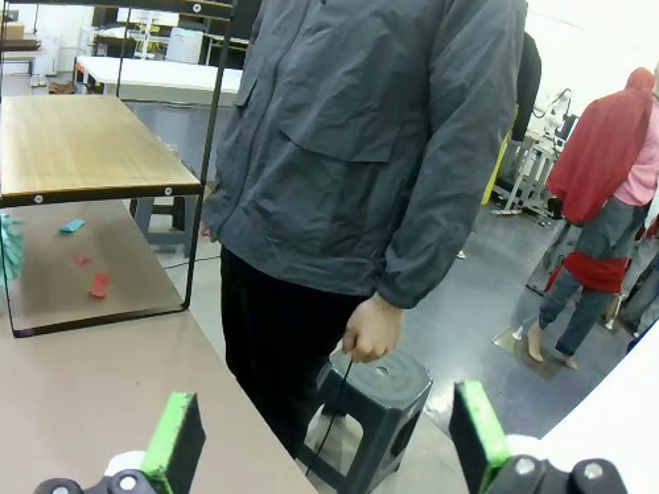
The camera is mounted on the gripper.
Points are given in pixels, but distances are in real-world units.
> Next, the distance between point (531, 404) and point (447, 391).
Straight-line distance, point (531, 404) to point (447, 391): 44 cm.
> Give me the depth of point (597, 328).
Looking through the camera, point (597, 328) is about 285 cm away.
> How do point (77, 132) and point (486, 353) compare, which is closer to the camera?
Between point (77, 132) and point (486, 353), the one that comes first in depth is point (77, 132).
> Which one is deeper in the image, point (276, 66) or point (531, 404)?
Between point (531, 404) and point (276, 66), the object deeper in the scene is point (531, 404).
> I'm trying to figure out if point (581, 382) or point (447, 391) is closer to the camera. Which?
Of the two, point (581, 382) and point (447, 391), the one nearest the camera is point (447, 391).
